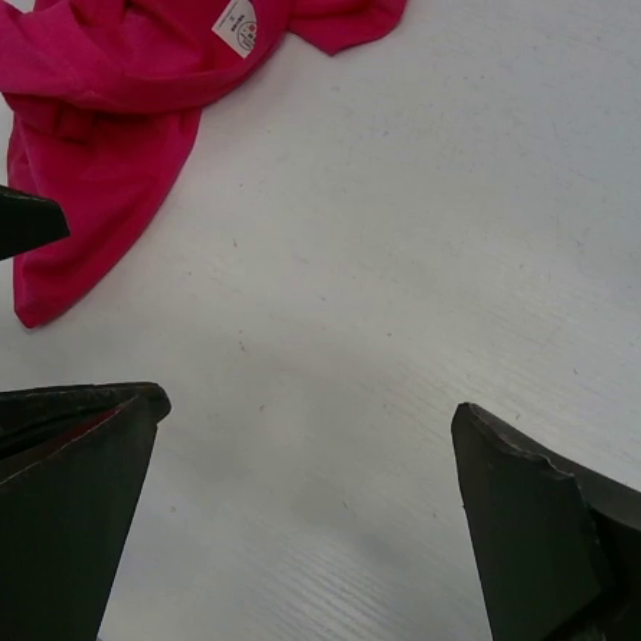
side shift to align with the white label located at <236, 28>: left by 5 cm
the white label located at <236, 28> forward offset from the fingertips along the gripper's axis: 27 cm
